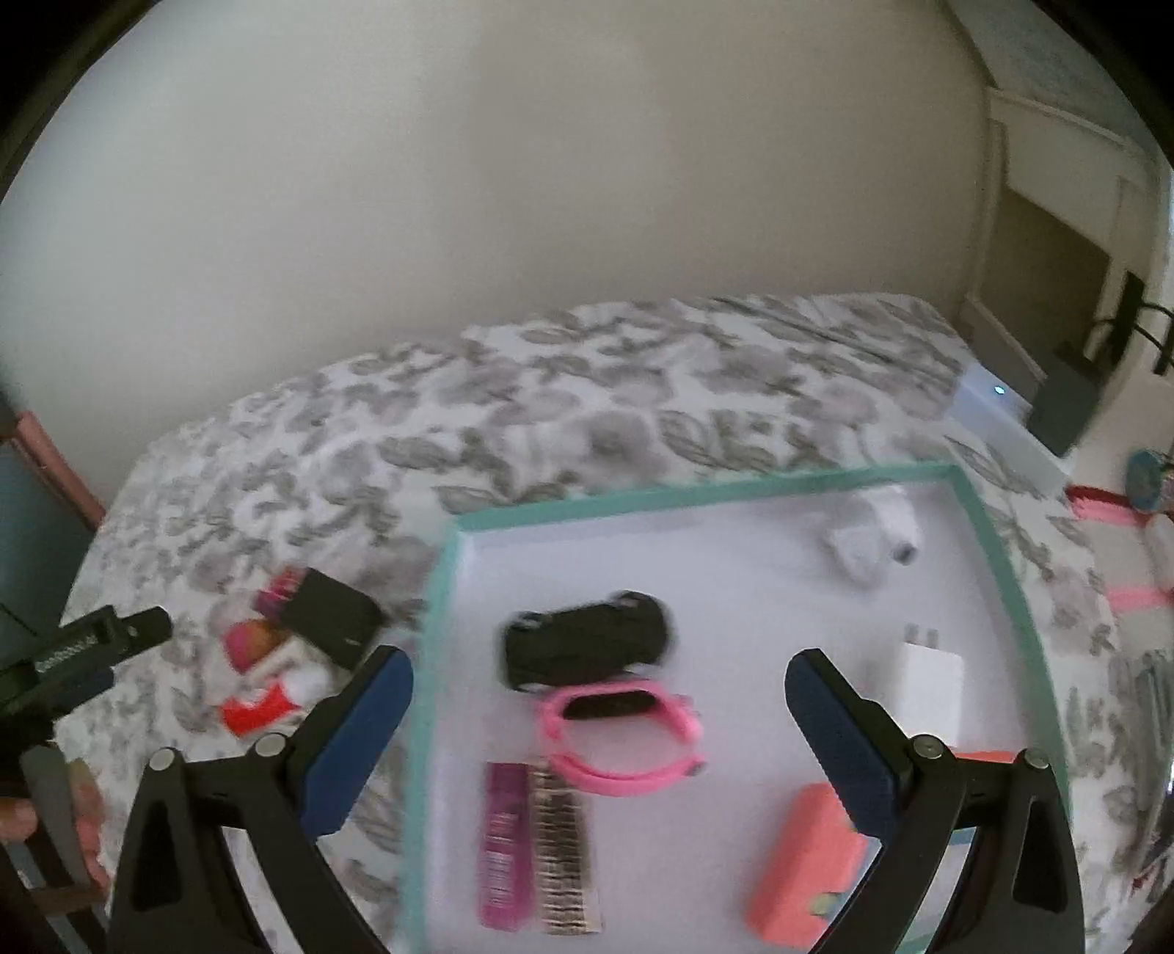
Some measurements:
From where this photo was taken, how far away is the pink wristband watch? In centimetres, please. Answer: I'd say 17.7cm.
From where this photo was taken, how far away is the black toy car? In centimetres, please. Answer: I'd say 18.1cm.
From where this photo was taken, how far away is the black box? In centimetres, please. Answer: I'd say 21.1cm.
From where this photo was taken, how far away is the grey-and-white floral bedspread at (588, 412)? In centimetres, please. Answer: I'd say 30.4cm.
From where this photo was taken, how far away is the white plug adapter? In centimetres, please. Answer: I'd say 13.8cm.
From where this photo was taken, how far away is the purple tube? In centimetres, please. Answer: I'd say 14.6cm.
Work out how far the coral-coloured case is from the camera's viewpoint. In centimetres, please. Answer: Looks like 11.4cm.
